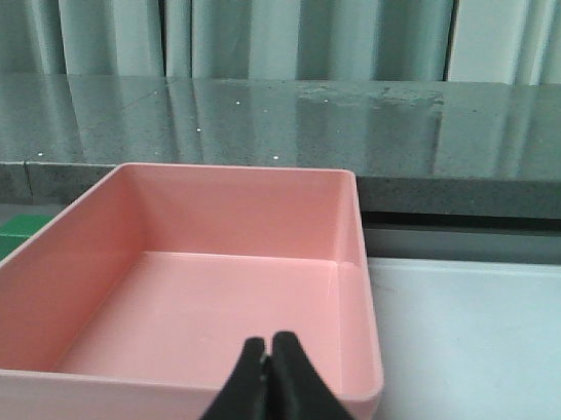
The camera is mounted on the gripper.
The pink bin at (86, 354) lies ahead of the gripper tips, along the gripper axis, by 244 mm.
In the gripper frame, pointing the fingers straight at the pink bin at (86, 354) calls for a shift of 147 mm left and 159 mm down.
